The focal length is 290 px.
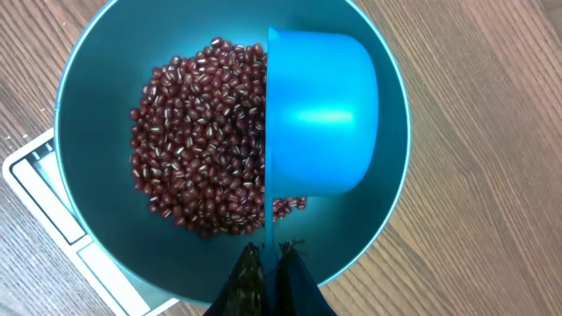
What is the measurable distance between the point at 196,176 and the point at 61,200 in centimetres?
10.8

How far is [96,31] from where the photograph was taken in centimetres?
12.3

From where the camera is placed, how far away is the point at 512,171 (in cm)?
28.9

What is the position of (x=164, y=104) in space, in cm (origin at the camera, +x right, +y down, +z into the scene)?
(-6.8, -3.1, 17.0)

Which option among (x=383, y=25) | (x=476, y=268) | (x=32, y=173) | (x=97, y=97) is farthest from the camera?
(x=476, y=268)

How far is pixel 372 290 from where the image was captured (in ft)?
0.868

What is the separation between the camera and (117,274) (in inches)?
8.17

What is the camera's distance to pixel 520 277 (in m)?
0.296

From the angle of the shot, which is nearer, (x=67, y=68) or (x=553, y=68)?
(x=67, y=68)

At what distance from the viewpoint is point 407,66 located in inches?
10.34

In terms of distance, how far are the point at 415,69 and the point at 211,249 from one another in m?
0.237

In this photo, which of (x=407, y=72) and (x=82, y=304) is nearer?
(x=82, y=304)

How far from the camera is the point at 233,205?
0.180 m

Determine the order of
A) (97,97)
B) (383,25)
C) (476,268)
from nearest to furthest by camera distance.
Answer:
(97,97) < (383,25) < (476,268)

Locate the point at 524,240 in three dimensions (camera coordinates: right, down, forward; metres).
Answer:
(0.258, 0.087, 0.295)

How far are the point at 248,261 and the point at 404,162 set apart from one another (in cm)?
10.7

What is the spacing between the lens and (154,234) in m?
0.159

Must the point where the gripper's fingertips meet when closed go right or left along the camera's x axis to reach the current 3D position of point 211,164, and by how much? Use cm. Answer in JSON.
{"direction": "left", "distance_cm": 4.1}

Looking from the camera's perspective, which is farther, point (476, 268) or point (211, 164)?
point (476, 268)

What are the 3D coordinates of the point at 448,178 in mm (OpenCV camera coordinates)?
(165, 21, 275)

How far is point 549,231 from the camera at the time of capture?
301mm

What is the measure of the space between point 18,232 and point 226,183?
168mm

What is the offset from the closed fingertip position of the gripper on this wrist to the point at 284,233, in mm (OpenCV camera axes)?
(4, 16, 93)

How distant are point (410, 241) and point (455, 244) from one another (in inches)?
1.99

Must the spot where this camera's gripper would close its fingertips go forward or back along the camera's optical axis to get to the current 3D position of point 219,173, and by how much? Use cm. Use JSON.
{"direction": "forward", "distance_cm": 8.1}

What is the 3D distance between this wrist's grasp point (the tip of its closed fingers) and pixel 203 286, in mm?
69

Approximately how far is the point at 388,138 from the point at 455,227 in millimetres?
184
